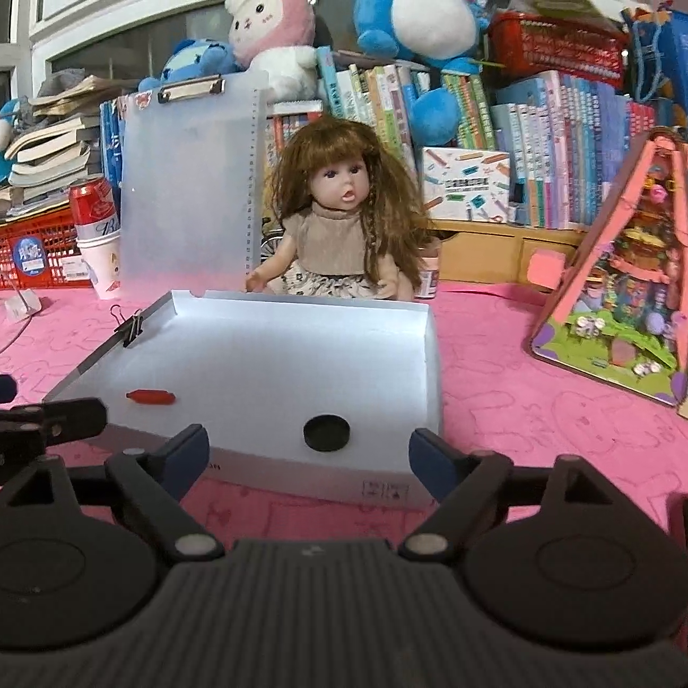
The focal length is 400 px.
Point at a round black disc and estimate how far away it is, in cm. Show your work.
Location: (324, 433)
Edges: (303, 433), (349, 433)
Apparent size = 349 - 303 = 46 px
True size ≈ 3.3 cm
Depth = focal length · true size / apparent size = 400 · 3.3 / 46 = 28.7 cm
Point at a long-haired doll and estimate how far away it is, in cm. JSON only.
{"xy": [348, 207], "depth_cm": 41.9}
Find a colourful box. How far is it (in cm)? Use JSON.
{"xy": [466, 183], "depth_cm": 46.0}
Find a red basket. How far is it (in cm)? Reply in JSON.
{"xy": [26, 253], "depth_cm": 59.0}
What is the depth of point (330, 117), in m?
0.40
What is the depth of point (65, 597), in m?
0.04
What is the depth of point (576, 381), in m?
0.32
